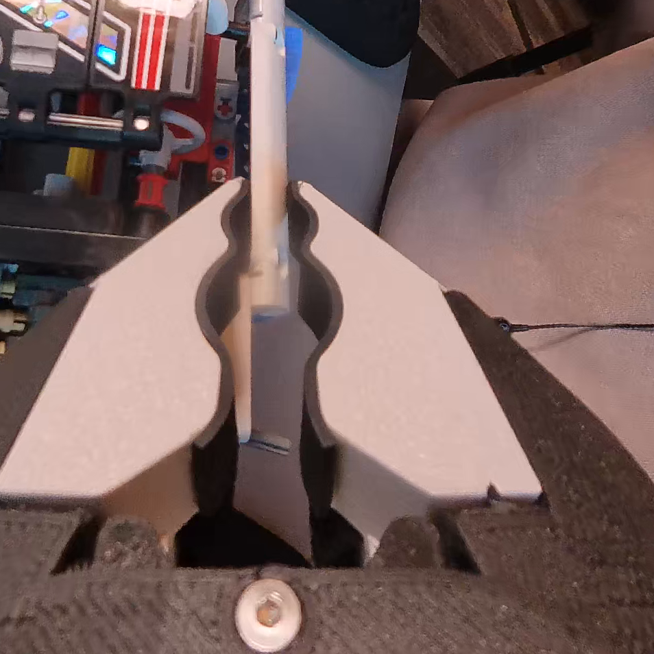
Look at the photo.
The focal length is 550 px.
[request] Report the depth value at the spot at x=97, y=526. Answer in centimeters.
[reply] About 6.4 cm from the camera.
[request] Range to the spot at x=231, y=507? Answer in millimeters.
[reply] Roughly 232 mm from the viewpoint.
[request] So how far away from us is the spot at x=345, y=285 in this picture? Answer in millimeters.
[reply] About 97 mm.
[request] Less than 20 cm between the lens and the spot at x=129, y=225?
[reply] Yes
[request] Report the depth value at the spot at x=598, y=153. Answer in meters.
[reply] Close to 0.274 m.
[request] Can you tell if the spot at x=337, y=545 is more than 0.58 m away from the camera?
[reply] No
